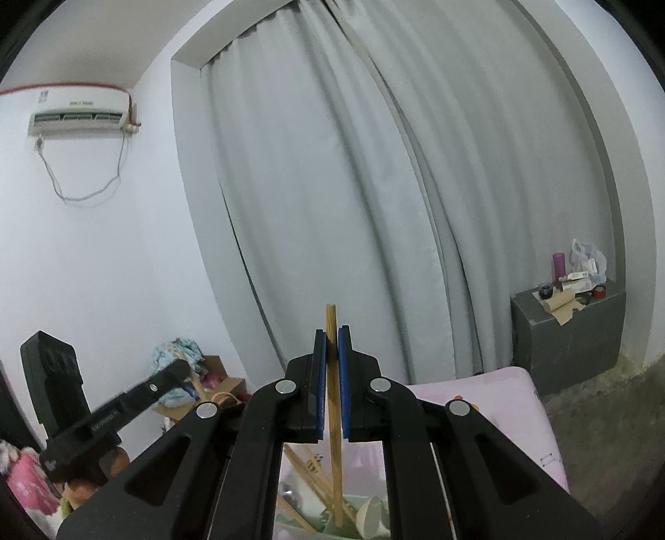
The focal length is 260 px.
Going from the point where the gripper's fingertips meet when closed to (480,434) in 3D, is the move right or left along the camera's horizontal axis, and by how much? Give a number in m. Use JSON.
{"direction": "right", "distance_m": 0.041}

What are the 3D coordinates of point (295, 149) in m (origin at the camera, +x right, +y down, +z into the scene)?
(-0.158, -0.565, 1.052)

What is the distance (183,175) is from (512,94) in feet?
5.416

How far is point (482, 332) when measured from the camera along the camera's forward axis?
3.039ft

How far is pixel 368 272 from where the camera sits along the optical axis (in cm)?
103.0

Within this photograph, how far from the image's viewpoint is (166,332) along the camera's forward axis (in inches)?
54.18

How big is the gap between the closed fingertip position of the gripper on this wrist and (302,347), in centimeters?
128.8

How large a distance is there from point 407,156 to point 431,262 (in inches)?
16.36

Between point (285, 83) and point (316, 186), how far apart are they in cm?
60.4

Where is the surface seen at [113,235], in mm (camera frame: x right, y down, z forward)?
(-1340, -244, 1145)

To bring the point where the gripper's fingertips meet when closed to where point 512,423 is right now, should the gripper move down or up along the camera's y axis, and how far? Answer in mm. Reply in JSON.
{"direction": "down", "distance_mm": 250}

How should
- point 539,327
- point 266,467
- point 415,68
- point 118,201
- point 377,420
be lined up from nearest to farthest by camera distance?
1. point 266,467
2. point 377,420
3. point 539,327
4. point 415,68
5. point 118,201

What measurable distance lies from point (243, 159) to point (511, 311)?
152.6 cm

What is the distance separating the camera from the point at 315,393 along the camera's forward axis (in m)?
0.077

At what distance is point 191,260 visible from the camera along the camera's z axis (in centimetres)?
117.1

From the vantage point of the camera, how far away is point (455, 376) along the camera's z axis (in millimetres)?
922

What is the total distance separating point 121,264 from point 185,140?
2.750 ft

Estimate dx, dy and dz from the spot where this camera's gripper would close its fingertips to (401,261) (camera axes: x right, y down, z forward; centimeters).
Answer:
(27.0, -8.5, 82.0)

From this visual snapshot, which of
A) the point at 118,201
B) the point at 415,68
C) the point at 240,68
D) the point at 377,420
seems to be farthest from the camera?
the point at 118,201

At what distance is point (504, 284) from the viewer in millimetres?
934

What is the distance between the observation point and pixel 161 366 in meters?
1.122

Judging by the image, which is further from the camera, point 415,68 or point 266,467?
point 415,68

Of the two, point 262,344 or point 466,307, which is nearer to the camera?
point 466,307

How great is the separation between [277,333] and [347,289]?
58.6 centimetres

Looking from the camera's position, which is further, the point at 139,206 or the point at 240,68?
the point at 139,206

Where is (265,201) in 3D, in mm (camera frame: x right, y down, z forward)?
(-311, -350, 1163)

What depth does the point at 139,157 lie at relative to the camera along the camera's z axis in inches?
46.56
